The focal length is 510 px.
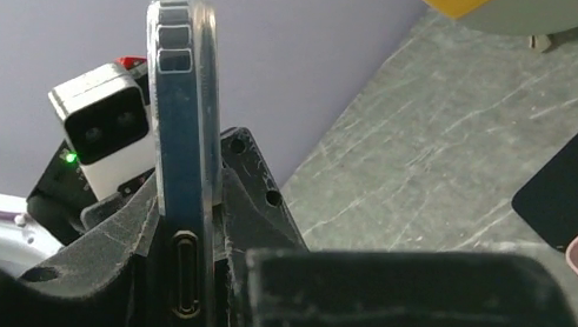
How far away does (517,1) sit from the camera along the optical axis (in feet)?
1.551

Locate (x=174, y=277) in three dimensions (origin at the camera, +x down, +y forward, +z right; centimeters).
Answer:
(2.3, 10.5, -2.4)

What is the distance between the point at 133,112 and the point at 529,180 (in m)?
0.350

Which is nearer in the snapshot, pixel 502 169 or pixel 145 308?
pixel 145 308

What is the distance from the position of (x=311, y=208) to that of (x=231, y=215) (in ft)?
2.074

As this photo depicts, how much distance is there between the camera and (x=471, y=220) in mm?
497

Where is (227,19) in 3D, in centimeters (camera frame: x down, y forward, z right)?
(-21.2, 73.4, -9.1)

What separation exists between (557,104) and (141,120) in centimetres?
38.9

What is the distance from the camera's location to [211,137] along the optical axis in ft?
0.356

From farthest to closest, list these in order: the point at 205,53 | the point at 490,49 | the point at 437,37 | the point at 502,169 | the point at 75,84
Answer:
the point at 437,37 → the point at 490,49 → the point at 502,169 → the point at 75,84 → the point at 205,53

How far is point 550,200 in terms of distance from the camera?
17.22 inches

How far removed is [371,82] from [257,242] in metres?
0.719

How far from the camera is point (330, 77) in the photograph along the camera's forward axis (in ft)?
2.625

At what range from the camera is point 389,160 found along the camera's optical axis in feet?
2.121

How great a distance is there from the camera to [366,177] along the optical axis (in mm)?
665

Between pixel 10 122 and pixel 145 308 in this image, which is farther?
pixel 10 122

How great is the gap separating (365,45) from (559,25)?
333 millimetres

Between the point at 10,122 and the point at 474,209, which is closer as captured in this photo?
the point at 474,209

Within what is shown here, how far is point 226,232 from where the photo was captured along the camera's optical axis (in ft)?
0.312

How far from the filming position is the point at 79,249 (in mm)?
83

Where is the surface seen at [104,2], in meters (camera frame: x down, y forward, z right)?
(-0.232, 0.694, -0.267)

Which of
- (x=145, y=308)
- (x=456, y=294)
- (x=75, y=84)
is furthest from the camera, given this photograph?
(x=75, y=84)

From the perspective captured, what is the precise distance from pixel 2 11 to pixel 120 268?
29.76 inches
